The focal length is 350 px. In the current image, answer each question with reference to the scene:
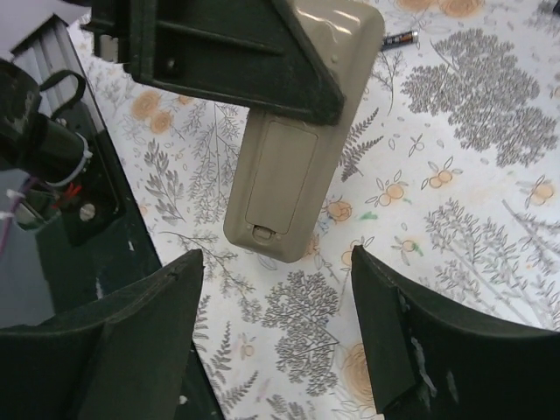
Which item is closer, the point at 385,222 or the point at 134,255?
the point at 385,222

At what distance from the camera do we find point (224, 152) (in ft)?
1.075

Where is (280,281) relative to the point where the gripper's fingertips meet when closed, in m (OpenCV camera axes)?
(0.001, 0.033, 0.116)

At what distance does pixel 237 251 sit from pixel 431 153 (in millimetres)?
171

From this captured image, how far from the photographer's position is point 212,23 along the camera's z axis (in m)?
0.130

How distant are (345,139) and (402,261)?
0.383 ft

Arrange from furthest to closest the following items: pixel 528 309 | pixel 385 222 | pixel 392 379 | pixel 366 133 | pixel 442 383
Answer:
pixel 366 133 → pixel 385 222 → pixel 528 309 → pixel 392 379 → pixel 442 383

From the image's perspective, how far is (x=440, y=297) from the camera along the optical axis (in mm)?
93

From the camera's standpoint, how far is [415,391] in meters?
0.079

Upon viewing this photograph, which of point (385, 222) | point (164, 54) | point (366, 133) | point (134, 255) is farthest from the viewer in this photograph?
point (134, 255)

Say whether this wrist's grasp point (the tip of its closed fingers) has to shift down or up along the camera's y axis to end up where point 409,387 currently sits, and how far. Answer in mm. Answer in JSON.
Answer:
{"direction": "down", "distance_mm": 23}

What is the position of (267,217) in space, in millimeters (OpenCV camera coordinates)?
(-7, 2, 177)

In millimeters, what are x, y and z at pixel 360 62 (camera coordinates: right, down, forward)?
(33, -63, 142)

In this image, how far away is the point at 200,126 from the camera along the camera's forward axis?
350 mm

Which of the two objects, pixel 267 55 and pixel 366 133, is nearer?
pixel 267 55

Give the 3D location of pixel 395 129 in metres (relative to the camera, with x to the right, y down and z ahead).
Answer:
(0.093, -0.068, 0.276)

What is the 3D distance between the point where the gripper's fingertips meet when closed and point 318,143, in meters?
0.055

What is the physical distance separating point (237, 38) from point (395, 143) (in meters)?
0.176

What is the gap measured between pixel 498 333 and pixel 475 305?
179 millimetres

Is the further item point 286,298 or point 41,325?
point 286,298

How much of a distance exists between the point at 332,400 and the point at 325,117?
18.2 cm

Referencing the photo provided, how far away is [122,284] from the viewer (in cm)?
31.9

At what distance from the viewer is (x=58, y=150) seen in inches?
13.61

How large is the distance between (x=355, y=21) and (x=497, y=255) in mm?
174

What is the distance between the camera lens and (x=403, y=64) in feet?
0.963

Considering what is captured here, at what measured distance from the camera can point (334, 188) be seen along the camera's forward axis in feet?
0.905

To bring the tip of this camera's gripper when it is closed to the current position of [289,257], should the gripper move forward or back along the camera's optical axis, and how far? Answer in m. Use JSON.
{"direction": "forward", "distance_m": 0.038}
